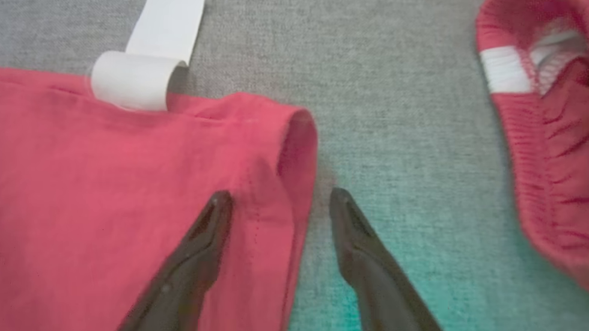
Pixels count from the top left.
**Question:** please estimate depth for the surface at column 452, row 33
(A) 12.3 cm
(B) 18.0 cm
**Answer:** A

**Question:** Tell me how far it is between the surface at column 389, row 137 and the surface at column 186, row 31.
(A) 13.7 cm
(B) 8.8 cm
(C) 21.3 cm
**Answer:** B

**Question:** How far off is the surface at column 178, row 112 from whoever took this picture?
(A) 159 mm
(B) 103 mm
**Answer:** B

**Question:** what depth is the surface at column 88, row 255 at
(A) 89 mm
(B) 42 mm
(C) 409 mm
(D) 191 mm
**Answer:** A

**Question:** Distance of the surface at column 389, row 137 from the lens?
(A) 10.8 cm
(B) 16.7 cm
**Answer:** A

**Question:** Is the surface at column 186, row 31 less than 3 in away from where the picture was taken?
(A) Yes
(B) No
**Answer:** B

